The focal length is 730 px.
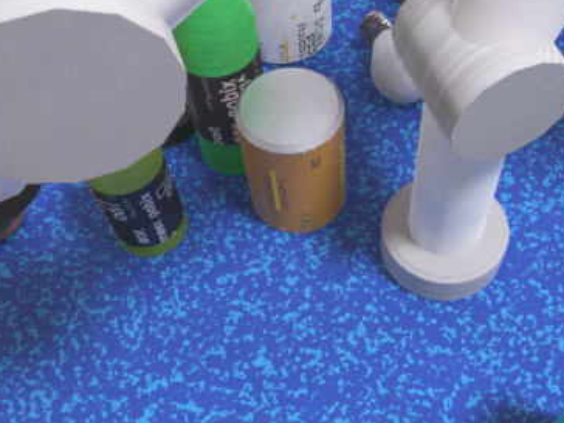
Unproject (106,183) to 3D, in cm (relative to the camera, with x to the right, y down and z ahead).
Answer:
(-11.3, -1.8, 48.0)

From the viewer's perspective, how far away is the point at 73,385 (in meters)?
0.51

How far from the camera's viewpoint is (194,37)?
476mm

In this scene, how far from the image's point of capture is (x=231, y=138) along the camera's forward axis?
21.94 inches

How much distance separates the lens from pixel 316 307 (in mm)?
529

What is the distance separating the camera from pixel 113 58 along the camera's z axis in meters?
0.20

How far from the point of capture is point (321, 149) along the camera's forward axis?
0.48 m

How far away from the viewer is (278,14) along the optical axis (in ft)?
1.98

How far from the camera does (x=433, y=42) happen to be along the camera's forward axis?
1.185 feet
